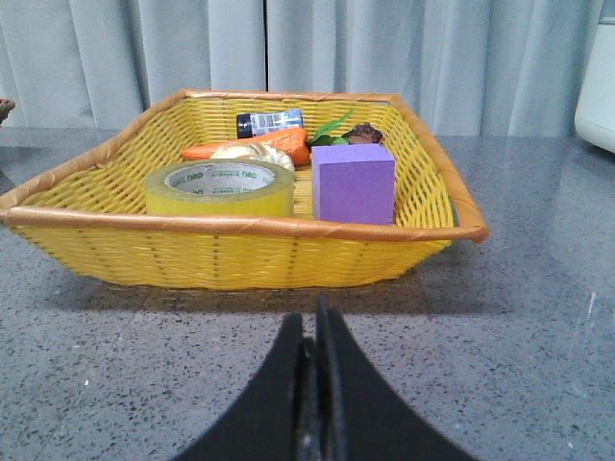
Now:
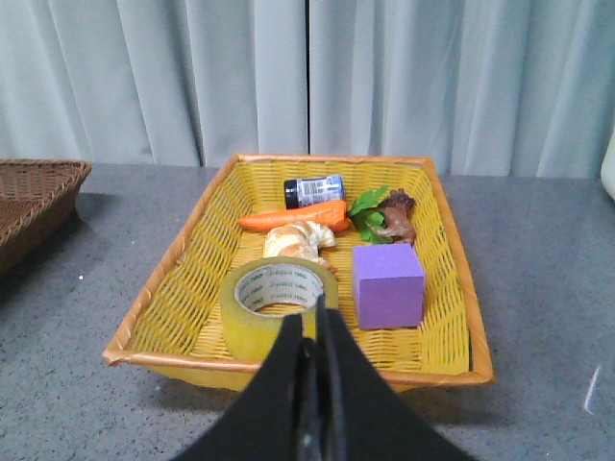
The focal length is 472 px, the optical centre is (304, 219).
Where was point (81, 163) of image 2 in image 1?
[3, 100]
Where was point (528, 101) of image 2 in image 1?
[495, 53]
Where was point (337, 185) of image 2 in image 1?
[297, 119]
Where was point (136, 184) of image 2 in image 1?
[71, 141]
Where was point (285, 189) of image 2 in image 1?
[238, 124]
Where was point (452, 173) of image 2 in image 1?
hidden
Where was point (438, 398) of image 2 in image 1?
[417, 292]
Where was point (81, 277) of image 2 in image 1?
out of view
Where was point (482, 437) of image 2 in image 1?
[475, 324]
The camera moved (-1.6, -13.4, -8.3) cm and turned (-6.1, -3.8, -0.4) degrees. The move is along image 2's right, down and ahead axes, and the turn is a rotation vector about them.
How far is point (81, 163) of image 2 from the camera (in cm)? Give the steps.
Match in image 1: (3, 100)
Lens distortion: small
Without the rotation = (3, 100) rotated by (6.1, 3.8, 0.4) degrees = (37, 49)
Parallax in y = 49 - 163 = -114 px
Pixels from centre = 49 - 219 = -170 px
Depth = (focal length * move down - pixels from centre * move ahead) / parallax = (472 * (-13.4) - (-170) * (-8.3)) / (-114) = (-6324.8 - 1411) / (-114) = -7735.8 / (-114) = 67.9 cm
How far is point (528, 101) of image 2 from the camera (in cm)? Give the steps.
Match in image 1: (495, 53)
Lens distortion: small
Without the rotation = (495, 53) rotated by (6.1, 3.8, 0.4) degrees = (544, -11)
Parallax in y = -11 - 101 = -112 px
Pixels from centre = -11 - 219 = -230 px
Depth = (focal length * move down - pixels from centre * move ahead) / parallax = (472 * (-13.4) - (-230) * (-8.3)) / (-112) = (-6324.8 - 1909) / (-112) = -8233.8 / (-112) = 73.5 cm
